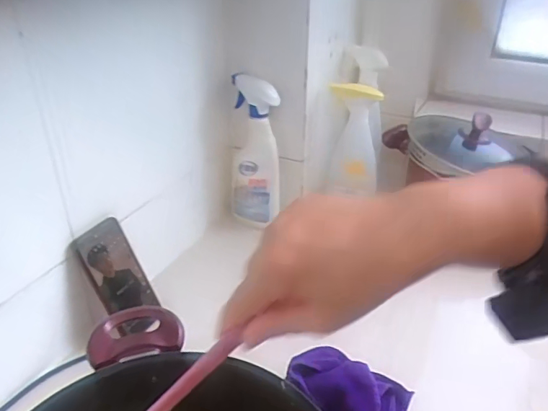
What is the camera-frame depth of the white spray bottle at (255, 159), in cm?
86.4
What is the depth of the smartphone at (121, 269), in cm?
64.9
